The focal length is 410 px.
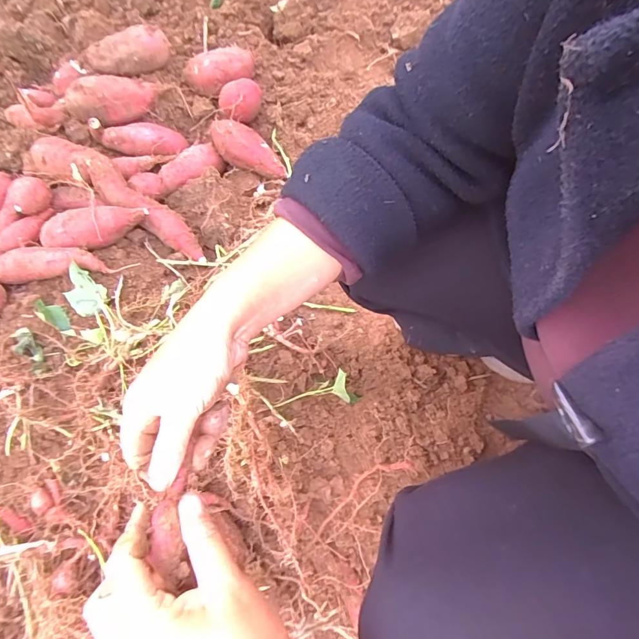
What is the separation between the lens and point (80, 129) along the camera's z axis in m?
0.718

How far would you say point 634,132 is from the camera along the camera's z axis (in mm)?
145

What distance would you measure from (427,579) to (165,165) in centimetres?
74.4

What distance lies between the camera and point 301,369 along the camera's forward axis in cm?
66.4

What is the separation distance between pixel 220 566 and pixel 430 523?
14.4 centimetres

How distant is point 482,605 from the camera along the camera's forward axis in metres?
0.239

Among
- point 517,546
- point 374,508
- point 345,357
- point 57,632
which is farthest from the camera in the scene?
point 345,357

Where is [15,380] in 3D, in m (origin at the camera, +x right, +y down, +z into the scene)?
(-0.429, 0.086, 0.547)

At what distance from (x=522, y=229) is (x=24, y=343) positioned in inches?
25.78

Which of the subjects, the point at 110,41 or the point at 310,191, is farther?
the point at 110,41

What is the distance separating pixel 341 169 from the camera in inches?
11.82

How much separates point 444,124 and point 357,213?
3.21 inches

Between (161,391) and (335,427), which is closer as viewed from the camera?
(161,391)

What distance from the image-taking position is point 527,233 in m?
0.248

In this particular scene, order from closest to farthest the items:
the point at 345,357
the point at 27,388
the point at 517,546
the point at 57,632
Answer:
1. the point at 517,546
2. the point at 57,632
3. the point at 27,388
4. the point at 345,357

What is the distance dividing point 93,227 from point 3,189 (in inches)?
8.64

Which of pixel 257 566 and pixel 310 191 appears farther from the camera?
pixel 257 566

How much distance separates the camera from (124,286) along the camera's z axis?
2.192ft

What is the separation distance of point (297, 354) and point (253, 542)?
0.289 meters

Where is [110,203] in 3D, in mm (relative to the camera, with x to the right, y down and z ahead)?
(-372, -206, 696)

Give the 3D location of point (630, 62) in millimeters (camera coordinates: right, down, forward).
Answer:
(97, -81, 133)

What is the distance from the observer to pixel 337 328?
0.745m

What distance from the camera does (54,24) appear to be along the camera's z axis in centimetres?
78.6
